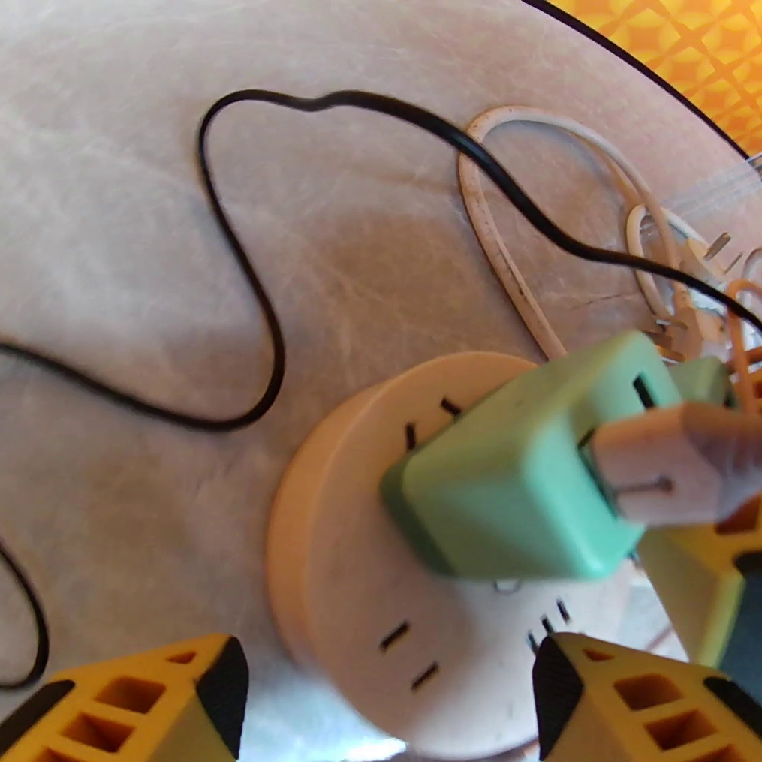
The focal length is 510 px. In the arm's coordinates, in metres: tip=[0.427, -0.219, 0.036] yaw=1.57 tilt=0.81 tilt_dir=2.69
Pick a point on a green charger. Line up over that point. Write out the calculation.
Green charger: at (519, 488)
Going straight down, the gripper lands at: (350, 634)
Offset right in the image: about 0.003 m
Offset up in the image: about 0.026 m
Image right, in the arm's axes = (cos(yaw), sin(yaw)) = (cos(1.57), sin(1.57)) = (0.001, 1.000)
Image up, in the arm's axes = (-sin(yaw), cos(yaw)) = (-1.000, 0.001)
Move = offset right * image right + offset up * image up = 0.003 * (0.001, 1.000) + 0.026 * (-1.000, 0.001) = (-0.026, 0.003) m
Target = tip + move = (0.427, -0.219) + (-0.026, 0.003) = (0.401, -0.216) m
Length of the move = sqrt((-0.026)^2 + 0.003^2) = 0.026 m
Lined up to begin with (within 0.02 m)? 0.026 >= 0.02, so no
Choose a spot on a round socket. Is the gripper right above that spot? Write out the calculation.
Round socket: at (346, 600)
Going straight down, the gripper lands at: (350, 634)
Offset right in the image: about -0.001 m
Offset up in the image: about 0.007 m
Image right, in the arm's axes = (cos(yaw), sin(yaw)) = (cos(1.57), sin(1.57)) = (0.001, 1.000)
Image up, in the arm's axes = (-sin(yaw), cos(yaw)) = (-1.000, 0.001)
Move = offset right * image right + offset up * image up = -0.001 * (0.001, 1.000) + 0.007 * (-1.000, 0.001) = (-0.007, -0.001) m
Target = tip + move = (0.427, -0.219) + (-0.007, -0.001) = (0.420, -0.220) m
Length of the move = sqrt((-0.007)^2 + (-0.001)^2) = 0.007 m
Lined up (within 0.02 m)? 0.007 < 0.02, so yes
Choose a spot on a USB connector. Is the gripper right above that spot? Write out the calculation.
USB connector: at (654, 472)
Going straight down, the gripper lands at: (350, 634)
Offset right in the image: about 0.013 m
Offset up in the image: about 0.027 m
Image right, in the arm's axes = (cos(yaw), sin(yaw)) = (cos(1.57), sin(1.57)) = (0.001, 1.000)
Image up, in the arm's axes = (-sin(yaw), cos(yaw)) = (-1.000, 0.001)
Move = offset right * image right + offset up * image up = 0.013 * (0.001, 1.000) + 0.027 * (-1.000, 0.001) = (-0.027, 0.013) m
Target = tip + move = (0.427, -0.219) + (-0.027, 0.013) = (0.400, -0.206) m
Length of the move = sqrt((-0.027)^2 + 0.013^2) = 0.030 m
Lined up (within 0.02 m)? 0.030 >= 0.02, so no
